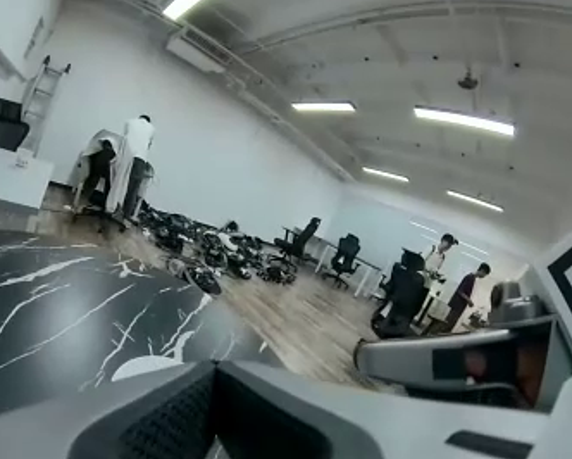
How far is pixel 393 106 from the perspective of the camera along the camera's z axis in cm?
459.2

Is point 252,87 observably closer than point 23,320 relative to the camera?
No

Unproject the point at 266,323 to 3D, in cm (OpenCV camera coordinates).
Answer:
(-16.2, 88.3, 237.2)

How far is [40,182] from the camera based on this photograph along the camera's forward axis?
706 mm

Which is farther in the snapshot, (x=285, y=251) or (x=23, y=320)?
(x=285, y=251)

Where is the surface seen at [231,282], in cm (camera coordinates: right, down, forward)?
(-62.6, 62.6, 298.8)

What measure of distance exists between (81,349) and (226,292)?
245.6 cm

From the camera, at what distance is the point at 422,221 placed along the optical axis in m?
6.080

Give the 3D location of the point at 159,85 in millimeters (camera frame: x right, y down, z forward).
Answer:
(-2038, -2531, 3774)

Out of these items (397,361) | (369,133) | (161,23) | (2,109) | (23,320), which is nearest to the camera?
(397,361)

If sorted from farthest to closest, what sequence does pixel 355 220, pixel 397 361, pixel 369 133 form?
pixel 355 220 > pixel 369 133 > pixel 397 361

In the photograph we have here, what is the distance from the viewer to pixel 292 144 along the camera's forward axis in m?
6.019

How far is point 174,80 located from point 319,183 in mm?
4258

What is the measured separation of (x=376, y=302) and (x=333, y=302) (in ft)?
6.427

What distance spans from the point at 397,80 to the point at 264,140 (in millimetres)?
2819

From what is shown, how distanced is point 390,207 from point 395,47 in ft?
12.968

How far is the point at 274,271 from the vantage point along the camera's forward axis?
3.962m

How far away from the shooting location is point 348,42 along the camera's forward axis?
11.142 feet

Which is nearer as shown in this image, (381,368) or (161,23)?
(381,368)

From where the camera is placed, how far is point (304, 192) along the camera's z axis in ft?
21.635

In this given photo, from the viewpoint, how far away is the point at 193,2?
2290mm

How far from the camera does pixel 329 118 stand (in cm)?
597.6

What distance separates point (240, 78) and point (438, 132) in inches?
149.46
